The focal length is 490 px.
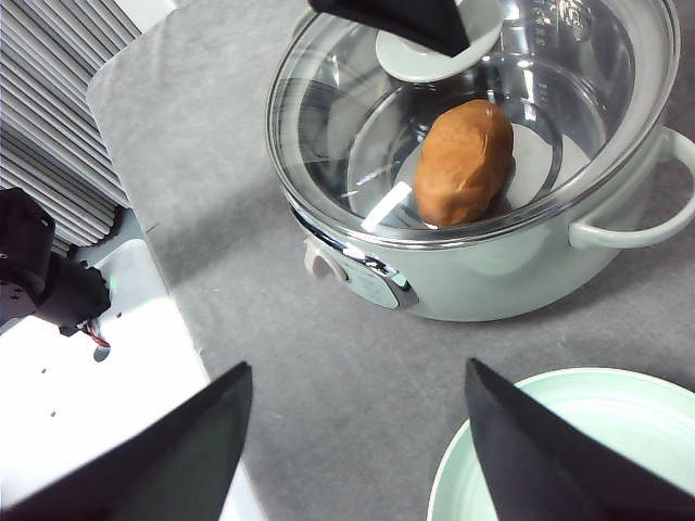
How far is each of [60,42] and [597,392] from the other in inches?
54.45

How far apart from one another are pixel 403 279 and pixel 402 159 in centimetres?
15.5

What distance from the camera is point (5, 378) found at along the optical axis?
0.500 metres

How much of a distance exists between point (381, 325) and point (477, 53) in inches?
8.42

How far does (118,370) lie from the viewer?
1.502 feet

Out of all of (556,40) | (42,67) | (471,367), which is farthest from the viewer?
(42,67)

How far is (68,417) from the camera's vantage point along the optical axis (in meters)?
0.454

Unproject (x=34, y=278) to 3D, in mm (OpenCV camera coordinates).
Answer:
(-266, 16, 407)

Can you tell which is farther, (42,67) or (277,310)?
(42,67)

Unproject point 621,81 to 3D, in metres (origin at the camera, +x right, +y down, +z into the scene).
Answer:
(0.155, -0.104, 0.290)

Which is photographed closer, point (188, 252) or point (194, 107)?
point (188, 252)

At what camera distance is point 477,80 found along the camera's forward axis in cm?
39.4

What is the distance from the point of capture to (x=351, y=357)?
1.276ft

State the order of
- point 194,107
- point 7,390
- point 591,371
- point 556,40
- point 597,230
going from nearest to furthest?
point 597,230 < point 591,371 < point 556,40 < point 7,390 < point 194,107

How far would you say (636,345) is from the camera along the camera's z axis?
32.5 centimetres

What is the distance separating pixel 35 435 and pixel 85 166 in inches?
46.97

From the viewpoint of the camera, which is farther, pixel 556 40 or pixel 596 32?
pixel 556 40

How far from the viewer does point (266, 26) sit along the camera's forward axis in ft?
2.011

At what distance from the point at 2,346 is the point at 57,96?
998 millimetres

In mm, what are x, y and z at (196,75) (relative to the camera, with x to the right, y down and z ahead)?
(-202, -231, 620)

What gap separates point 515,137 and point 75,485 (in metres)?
0.380

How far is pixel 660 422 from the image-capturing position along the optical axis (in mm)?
292

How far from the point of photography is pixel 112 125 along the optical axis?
632 mm
